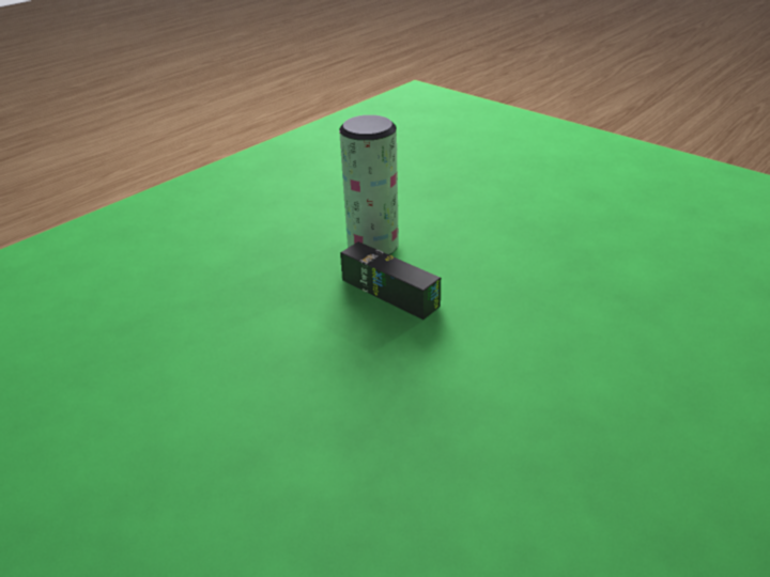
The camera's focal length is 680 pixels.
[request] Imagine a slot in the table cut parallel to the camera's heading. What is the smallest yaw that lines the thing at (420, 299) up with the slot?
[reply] approximately 48 deg
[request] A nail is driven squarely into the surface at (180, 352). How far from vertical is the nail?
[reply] approximately 0 deg
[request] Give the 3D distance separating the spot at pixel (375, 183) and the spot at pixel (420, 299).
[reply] approximately 12.1 cm
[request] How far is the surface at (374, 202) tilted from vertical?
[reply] approximately 0 deg
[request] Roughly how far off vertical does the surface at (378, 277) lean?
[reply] approximately 1 deg
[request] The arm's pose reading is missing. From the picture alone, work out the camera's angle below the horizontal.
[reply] approximately 36 deg
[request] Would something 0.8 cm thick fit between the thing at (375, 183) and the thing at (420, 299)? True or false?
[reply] true
